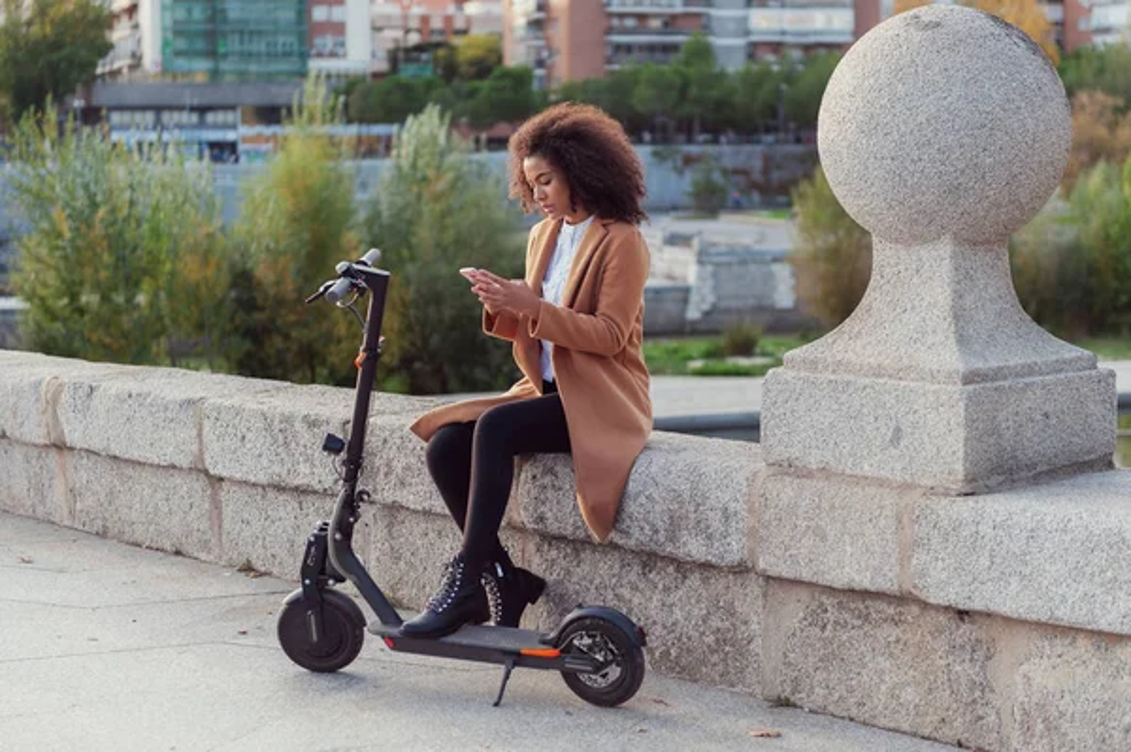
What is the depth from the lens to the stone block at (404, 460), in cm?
535.5
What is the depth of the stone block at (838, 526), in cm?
432.4
